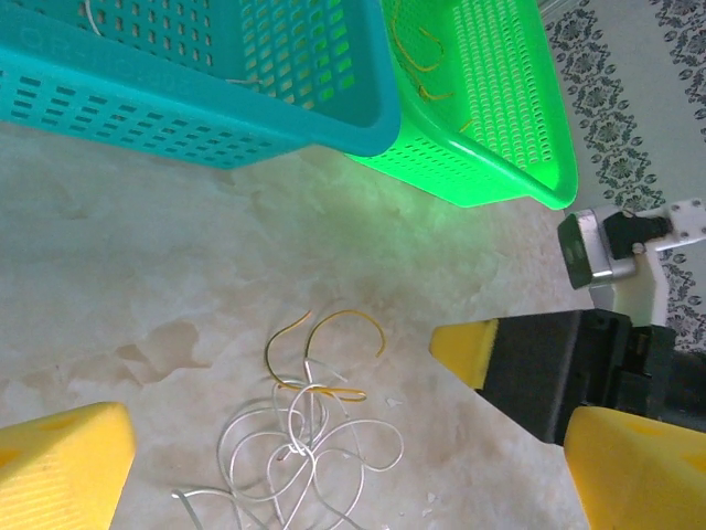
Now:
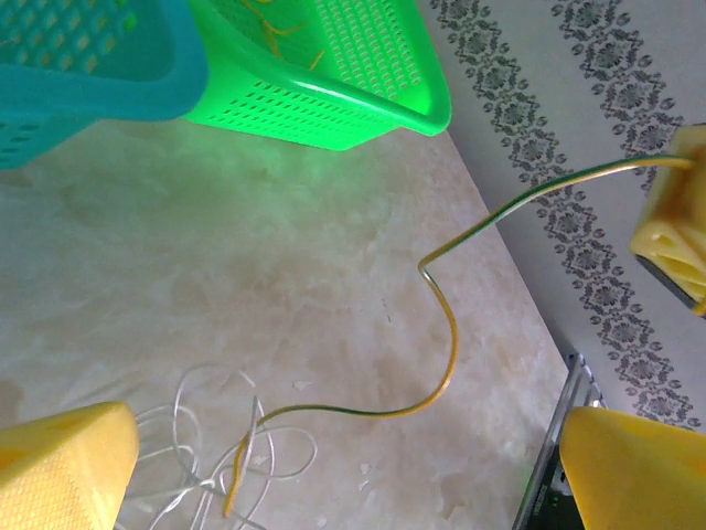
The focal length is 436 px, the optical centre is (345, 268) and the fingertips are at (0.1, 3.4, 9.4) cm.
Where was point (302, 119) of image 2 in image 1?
[442, 174]
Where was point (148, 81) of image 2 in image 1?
[358, 127]
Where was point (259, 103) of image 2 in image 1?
[413, 154]
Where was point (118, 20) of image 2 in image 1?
[340, 79]
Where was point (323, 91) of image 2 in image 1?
[472, 153]
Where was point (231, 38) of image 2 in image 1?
[414, 101]
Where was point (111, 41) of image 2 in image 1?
[330, 92]
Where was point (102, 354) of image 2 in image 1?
[253, 326]
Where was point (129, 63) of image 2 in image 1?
[341, 111]
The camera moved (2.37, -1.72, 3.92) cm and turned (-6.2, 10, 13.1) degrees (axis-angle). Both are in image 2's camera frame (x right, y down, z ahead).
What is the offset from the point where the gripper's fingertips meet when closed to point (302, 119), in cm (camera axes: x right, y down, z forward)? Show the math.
Same point in image 1: (442, 174)
Lens distortion: small
Without the rotation = (442, 174) rotated by (6.2, -10, -13.1) degrees = (337, 114)
Disparity in x = 337 - 302 = 35 px
Pixels from centre = 337 - 345 = -8 px
Depth = (focal length * move right - pixels from centre * move ahead) / disparity = (436 * 2.37 - (-8) * 3.92) / 35 = (1033.32 - (-31.36)) / 35 = 1064.68 / 35 = 30.4 cm
Right of the camera = (x - centre x) * depth / focal length = (302 - 345) * 30.4 / 436 = -3.0 cm
Down from the camera = (y - centre y) * depth / focal length = (119 - 268) * 30.4 / 436 = -10.4 cm
From the fingertips = (right, down, depth) - fingertips = (-3.0, -10.4, 30.4) - (0.1, 3.4, 9.4) = (-3.1, -13.8, 21.0) cm
Between the fingers? no
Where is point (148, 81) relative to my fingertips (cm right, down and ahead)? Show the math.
Same point in image 1: (358, 127)
Lens distortion: small
Without the rotation = (358, 127) rotated by (6.2, -10, -13.1) degrees = (241, 80)
Disparity in x = 241 - 148 = 93 px
Pixels from centre = 241 - 345 = -104 px
Depth = (focal length * move right - pixels from centre * move ahead) / disparity = (436 * 2.37 - (-104) * 3.92) / 93 = (1033.32 - (-407.68)) / 93 = 1441 / 93 = 15.5 cm
Right of the camera = (x - centre x) * depth / focal length = (148 - 345) * 15.5 / 436 = -7.0 cm
Down from the camera = (y - centre y) * depth / focal length = (81 - 268) * 15.5 / 436 = -6.6 cm
From the fingertips = (right, down, depth) - fingertips = (-7.0, -6.6, 15.5) - (0.1, 3.4, 9.4) = (-7.1, -10.0, 6.1) cm
Between the fingers? no
